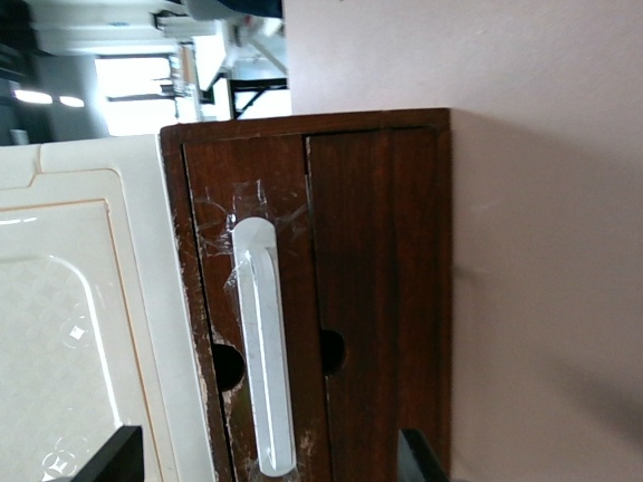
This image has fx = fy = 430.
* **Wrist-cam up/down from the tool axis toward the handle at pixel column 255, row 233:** up
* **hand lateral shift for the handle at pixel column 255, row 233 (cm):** left by 1.7
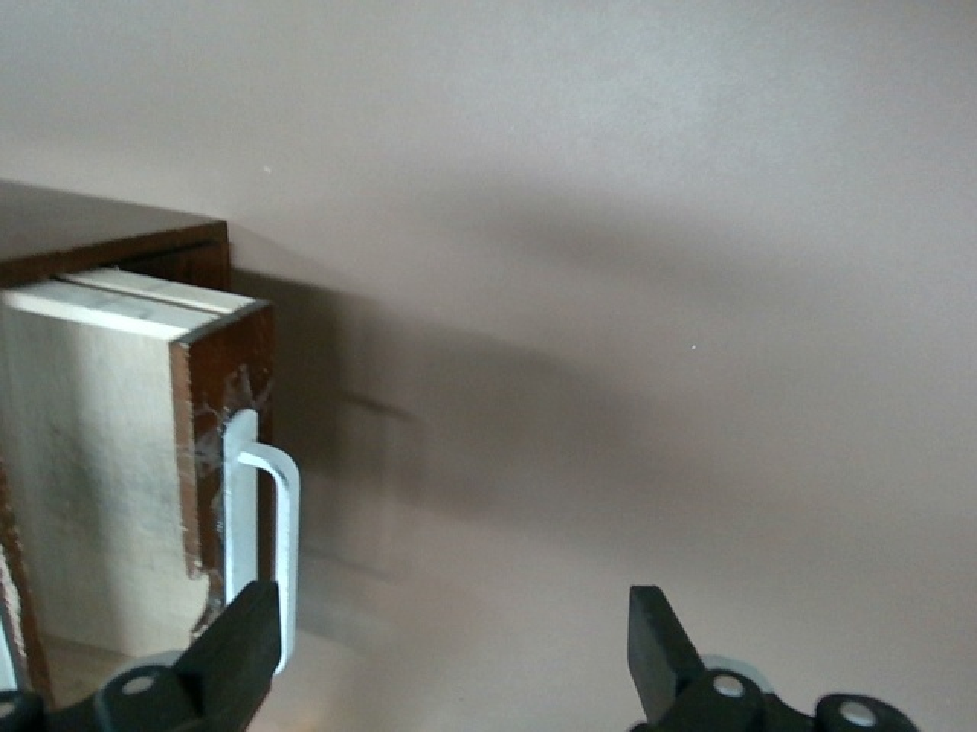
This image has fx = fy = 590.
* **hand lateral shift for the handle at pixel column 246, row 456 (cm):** left by 12.4
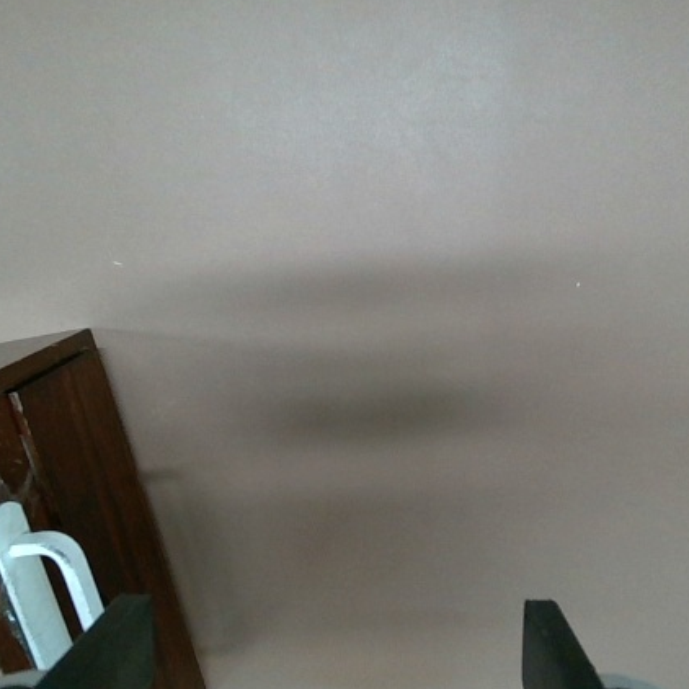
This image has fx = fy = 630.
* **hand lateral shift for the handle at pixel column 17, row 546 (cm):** left by 18.1
